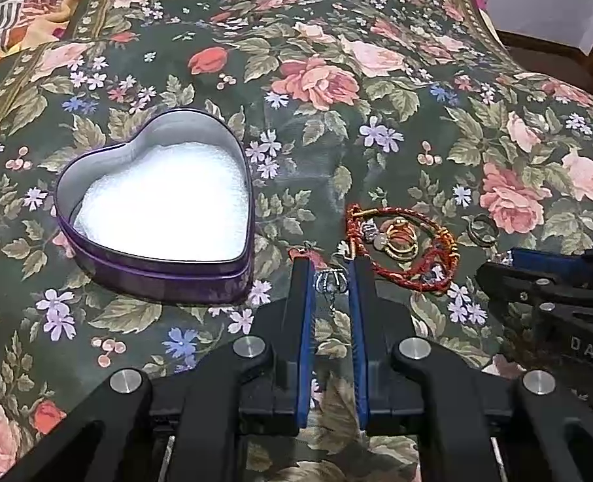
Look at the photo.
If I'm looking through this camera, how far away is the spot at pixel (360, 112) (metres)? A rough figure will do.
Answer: ~0.24m.
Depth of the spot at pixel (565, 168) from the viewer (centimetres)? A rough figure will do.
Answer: ~24cm.
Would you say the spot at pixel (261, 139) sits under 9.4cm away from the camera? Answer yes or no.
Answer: No.
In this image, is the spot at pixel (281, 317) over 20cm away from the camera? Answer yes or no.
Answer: No.
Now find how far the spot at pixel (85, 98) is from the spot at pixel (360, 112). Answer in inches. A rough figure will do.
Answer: ~7in.
